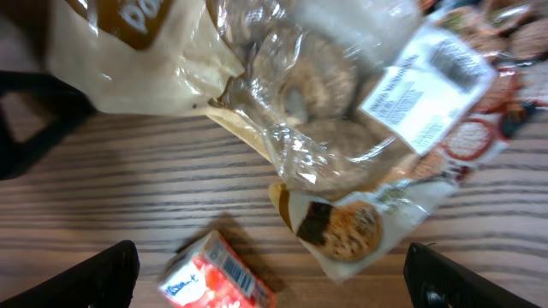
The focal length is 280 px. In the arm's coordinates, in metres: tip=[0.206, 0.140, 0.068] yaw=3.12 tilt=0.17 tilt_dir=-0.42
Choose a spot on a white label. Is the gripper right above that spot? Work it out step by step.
White label: pixel (438, 78)
Going straight down, the gripper lands at: (288, 180)
Gap right in the image ≈ 0.066 m
Gap up in the image ≈ 0.054 m
Image right, in the arm's axes = (cos(yaw), sin(yaw)) = (cos(3.12), sin(3.12)) = (-1.000, 0.022)
Image up, in the arm's axes = (-sin(yaw), cos(yaw)) = (-0.022, -1.000)
Move = gap right * image right + gap up * image up = 0.066 * (-1.000, 0.022) + 0.054 * (-0.022, -1.000) = (-0.067, -0.053) m
Target = tip + move = (0.206, 0.140) + (-0.067, -0.053) = (0.139, 0.087) m
Length of the move = sqrt((-0.067)^2 + (-0.053)^2) = 0.085 m
Lined up (within 0.02 m)? 0.085 >= 0.02, so no
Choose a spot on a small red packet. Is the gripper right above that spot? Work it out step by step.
Small red packet: pixel (208, 281)
Going straight down, the gripper lands at: (288, 180)
Gap right in the image ≈ -0.049 m
Gap up in the image ≈ -0.073 m
Image right, in the arm's axes = (cos(yaw), sin(yaw)) = (cos(3.12), sin(3.12)) = (-1.000, 0.022)
Image up, in the arm's axes = (-sin(yaw), cos(yaw)) = (-0.022, -1.000)
Move = gap right * image right + gap up * image up = -0.049 * (-1.000, 0.022) + (-0.073) * (-0.022, -1.000) = (0.051, 0.072) m
Target = tip + move = (0.206, 0.140) + (0.051, 0.072) = (0.257, 0.212) m
Length of the move = sqrt(0.051^2 + 0.072^2) = 0.088 m
Lined up (within 0.02 m)? 0.088 >= 0.02, so no
